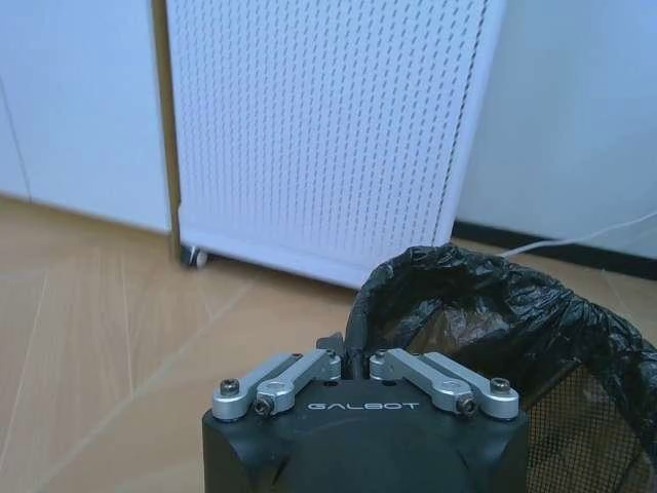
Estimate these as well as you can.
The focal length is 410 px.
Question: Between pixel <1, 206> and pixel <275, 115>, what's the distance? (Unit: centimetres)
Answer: 87.7 centimetres

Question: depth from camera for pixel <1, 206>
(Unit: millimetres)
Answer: 1075 millimetres

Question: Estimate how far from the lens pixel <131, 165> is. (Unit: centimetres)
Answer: 83.6 centimetres

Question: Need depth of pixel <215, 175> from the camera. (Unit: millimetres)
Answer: 791 millimetres

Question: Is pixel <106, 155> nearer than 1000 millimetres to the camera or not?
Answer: Yes

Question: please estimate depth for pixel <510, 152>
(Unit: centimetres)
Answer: 105.3 centimetres

